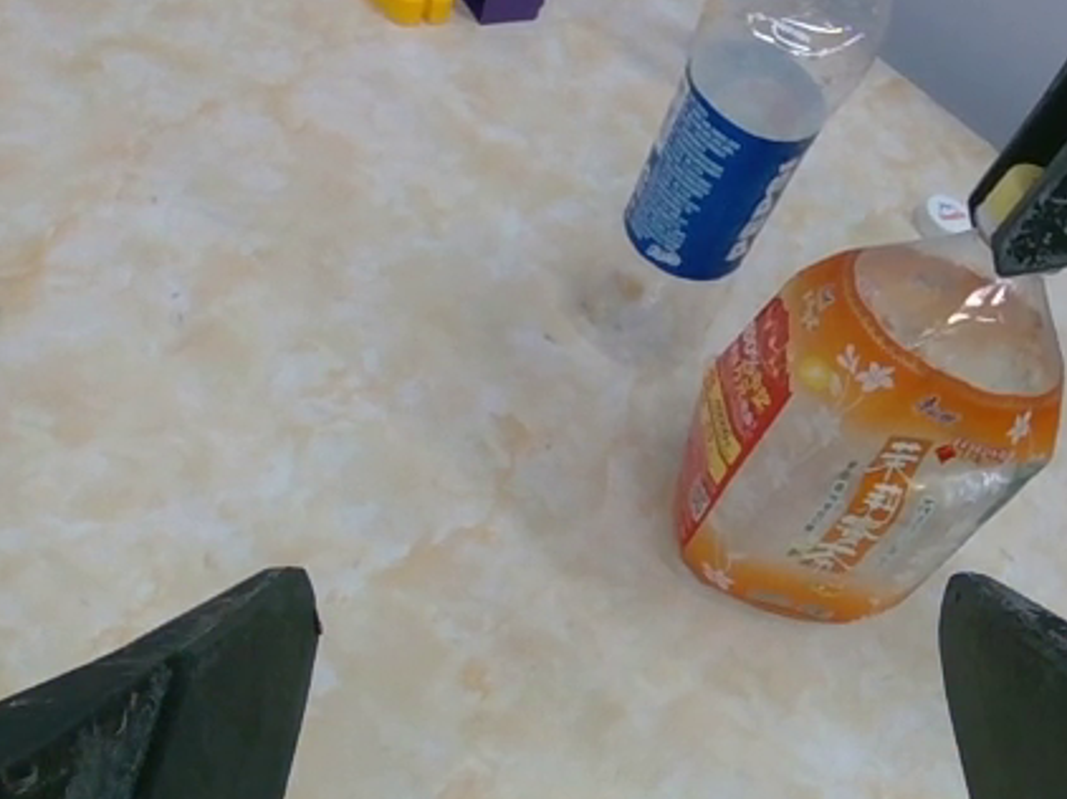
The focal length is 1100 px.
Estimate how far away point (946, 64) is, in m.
0.773
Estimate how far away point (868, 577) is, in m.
0.420
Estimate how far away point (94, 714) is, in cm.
9.2
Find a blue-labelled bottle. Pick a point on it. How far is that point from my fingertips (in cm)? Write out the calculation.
Where the fingertips would meet: at (619, 605), depth: about 14.9 cm
Blue-labelled bottle: at (800, 6), depth: about 36.3 cm
Ahead = object depth - fingertip depth = 36.3 - 14.9 = 21.4 cm
Right of the fingertips: about 6.0 cm
Down from the fingertips: about -17.1 cm
Total distance = sqrt(ahead^2 + right^2 + down^2) = sqrt(21.4^2 + 6.0^2 + (-17.1)^2) = 28.0 cm
